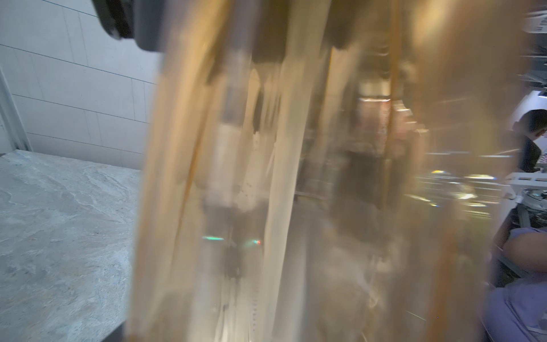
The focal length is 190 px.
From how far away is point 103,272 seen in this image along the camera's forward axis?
41.4 cm

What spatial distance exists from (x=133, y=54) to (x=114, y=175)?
0.364 meters

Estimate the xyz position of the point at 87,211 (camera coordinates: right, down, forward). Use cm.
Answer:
(-48.1, 8.0, 51.6)

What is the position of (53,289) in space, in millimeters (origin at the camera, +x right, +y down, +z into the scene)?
(-409, 200, 368)

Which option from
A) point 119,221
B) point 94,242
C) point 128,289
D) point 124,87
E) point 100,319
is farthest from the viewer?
point 124,87

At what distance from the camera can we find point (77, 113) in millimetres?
624

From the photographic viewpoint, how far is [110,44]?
0.542 m

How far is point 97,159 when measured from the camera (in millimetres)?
705

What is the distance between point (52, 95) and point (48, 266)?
1.655 feet

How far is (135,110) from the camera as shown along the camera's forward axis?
636 mm

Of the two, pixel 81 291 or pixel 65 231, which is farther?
pixel 65 231

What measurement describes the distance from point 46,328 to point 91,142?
55.6 cm

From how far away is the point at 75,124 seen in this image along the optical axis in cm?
63.9

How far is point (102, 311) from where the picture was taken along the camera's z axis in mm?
362

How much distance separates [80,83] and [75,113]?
0.330 feet

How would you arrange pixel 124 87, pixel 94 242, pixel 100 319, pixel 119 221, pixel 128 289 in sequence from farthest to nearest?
pixel 124 87, pixel 119 221, pixel 94 242, pixel 128 289, pixel 100 319

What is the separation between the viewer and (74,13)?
0.502 metres

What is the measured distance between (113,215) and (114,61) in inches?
16.51

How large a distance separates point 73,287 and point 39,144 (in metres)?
0.582

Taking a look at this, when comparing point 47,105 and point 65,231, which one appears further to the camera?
point 47,105

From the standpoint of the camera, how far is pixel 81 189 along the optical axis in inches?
22.34

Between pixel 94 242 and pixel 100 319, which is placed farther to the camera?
pixel 94 242

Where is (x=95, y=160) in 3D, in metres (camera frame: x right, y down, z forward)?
(-0.626, -0.067, 0.706)
